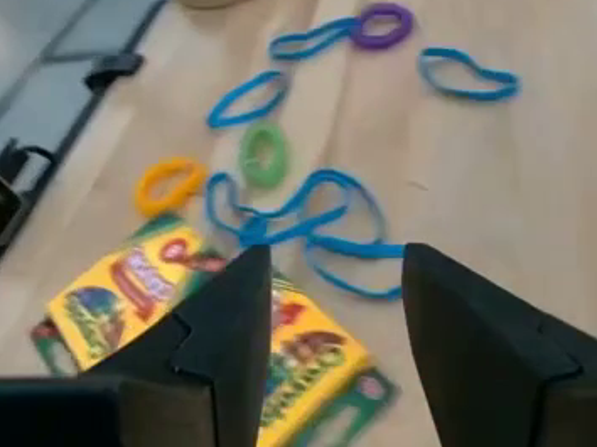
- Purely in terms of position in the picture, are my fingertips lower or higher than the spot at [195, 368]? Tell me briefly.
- In the picture, the fingertips appear higher than the spot at [195, 368].
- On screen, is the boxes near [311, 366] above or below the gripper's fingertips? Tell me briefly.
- The boxes near [311, 366] appears below the gripper's fingertips in the photo.
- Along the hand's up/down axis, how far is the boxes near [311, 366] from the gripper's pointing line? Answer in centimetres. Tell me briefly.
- About 12.2 centimetres down.
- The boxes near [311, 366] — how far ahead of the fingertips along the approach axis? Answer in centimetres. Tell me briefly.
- Something like 11.5 centimetres.
